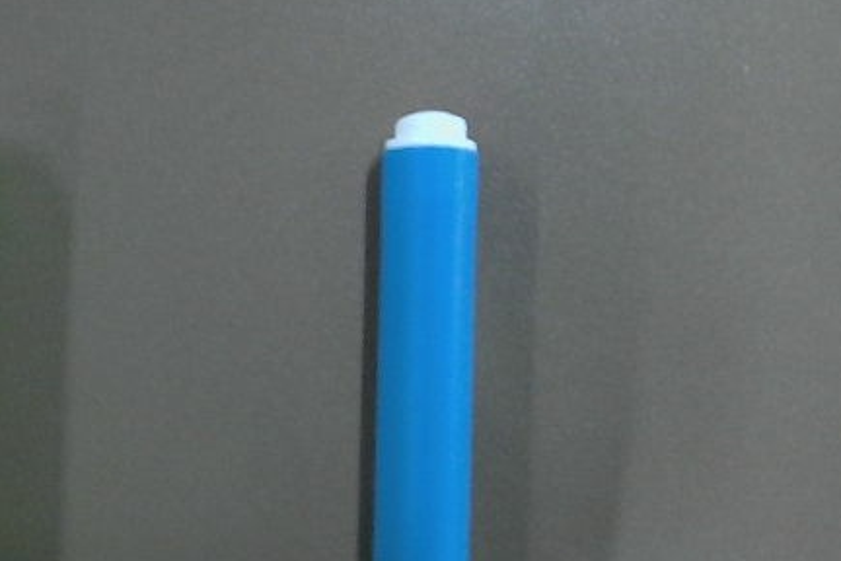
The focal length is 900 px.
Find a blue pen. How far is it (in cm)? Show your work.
Pixel: (429, 191)
Edge pixels: (378, 391), (471, 393)
Apparent size = √((471 - 378)² + (393 - 391)²) = 93 px
Actual size ≈ 1.5 cm
Distance = focal length · actual size / apparent size = 900 · 1.5 / 93 = 14.5 cm
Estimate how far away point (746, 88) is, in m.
0.161
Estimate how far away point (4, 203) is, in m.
0.155
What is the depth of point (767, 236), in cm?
15.9
